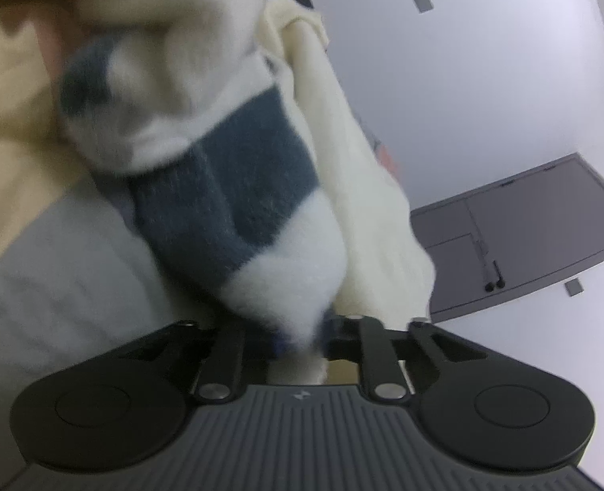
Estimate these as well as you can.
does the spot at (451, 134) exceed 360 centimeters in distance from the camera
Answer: No
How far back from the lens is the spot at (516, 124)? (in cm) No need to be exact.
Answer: Around 143 centimeters
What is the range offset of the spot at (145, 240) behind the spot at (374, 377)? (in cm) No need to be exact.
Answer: Around 6 centimeters
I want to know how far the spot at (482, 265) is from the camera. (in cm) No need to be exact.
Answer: Around 141 centimeters
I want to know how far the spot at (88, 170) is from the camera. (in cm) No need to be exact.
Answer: Around 10 centimeters
